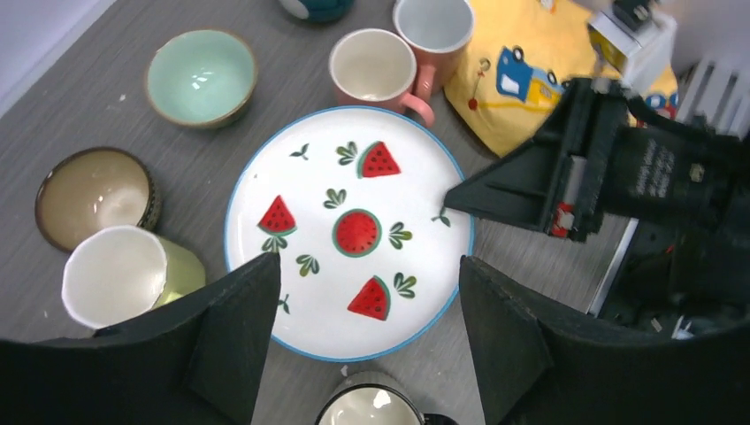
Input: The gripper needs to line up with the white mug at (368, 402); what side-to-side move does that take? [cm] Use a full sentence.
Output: Lining my fingers up with the white mug at (368, 402) takes a sideways move of 0.3 cm left.
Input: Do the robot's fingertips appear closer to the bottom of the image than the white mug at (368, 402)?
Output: No.
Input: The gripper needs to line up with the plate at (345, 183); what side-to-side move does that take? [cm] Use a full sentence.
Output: Lining my fingers up with the plate at (345, 183) takes a sideways move of 2.2 cm left.
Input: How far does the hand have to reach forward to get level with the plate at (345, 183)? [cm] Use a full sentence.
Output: The remaining forward travel before the fingers are even with the plate at (345, 183) is 14.1 cm.
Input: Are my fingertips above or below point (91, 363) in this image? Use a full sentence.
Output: The fingertips appear above point (91, 363) in the image.
